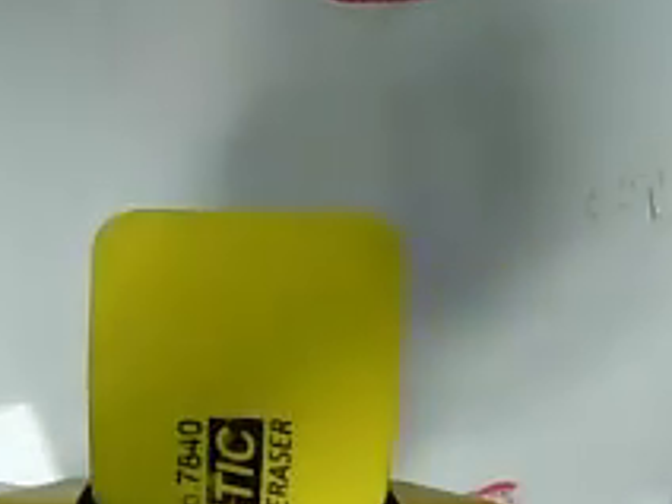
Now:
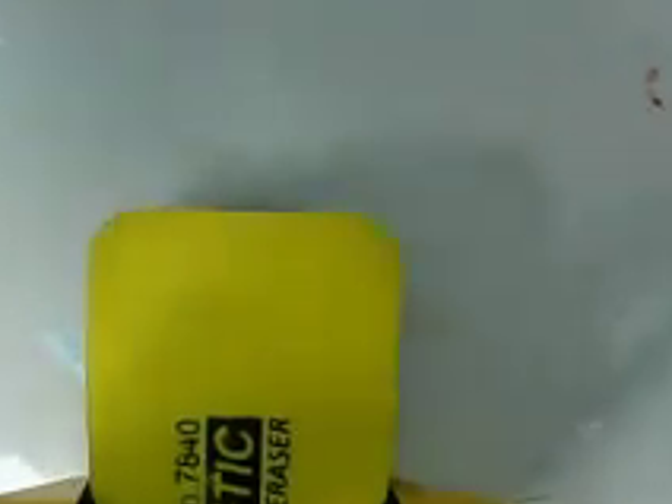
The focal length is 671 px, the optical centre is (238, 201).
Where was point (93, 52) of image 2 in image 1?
[210, 205]
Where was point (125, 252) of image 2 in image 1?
moved
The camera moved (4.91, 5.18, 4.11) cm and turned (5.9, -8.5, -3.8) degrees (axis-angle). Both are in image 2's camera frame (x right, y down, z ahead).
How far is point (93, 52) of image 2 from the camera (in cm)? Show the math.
In image 1: (210, 205)
Lens distortion: small
Without the rotation = (210, 205) rotated by (-5.9, 8.5, 3.8) degrees = (307, 276)
Parallax in y = 276 − 52 = 224 px
Pixels from centre = 276 − 201 = 75 px
Depth = (focal length × move down − pixels from centre × move ahead) / parallax = (671 × 5.18 − 75 × 4.11) / 224 = (3475.78 − 308.25) / 224 = 3167.53 / 224 = 14.1 cm
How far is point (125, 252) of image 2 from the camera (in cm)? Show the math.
In image 1: it moved, so can't triangulate
Depth by eye ≈ 9.5 cm
